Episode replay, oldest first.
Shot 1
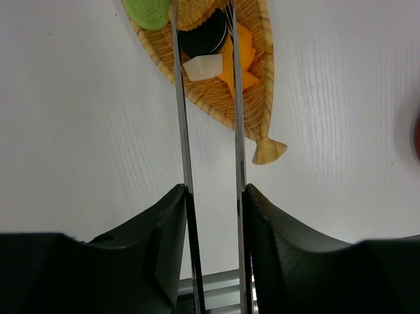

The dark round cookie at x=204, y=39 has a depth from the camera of 8 inches.
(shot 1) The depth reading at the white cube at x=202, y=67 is 8 inches.
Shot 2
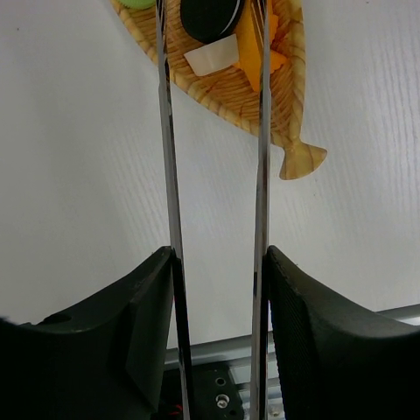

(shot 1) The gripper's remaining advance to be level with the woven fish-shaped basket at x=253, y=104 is 4 inches.
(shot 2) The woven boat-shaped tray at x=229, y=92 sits 9 inches from the camera.
